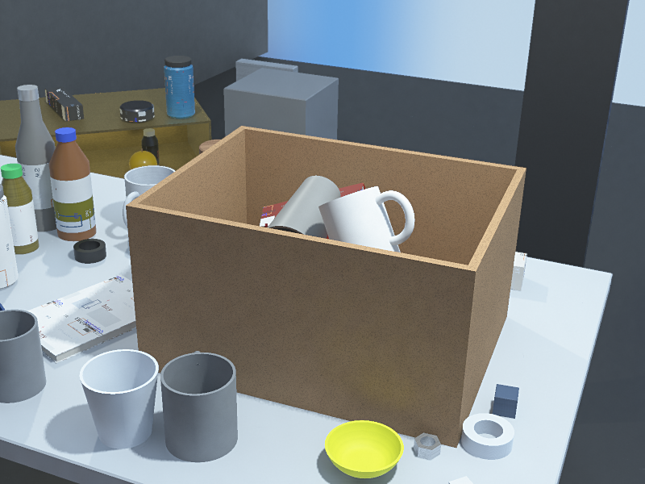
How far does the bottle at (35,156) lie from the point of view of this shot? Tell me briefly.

I'd say 54.2 inches.

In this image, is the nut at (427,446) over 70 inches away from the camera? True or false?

false

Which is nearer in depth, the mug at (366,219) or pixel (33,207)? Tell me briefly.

The mug at (366,219) sits closer.

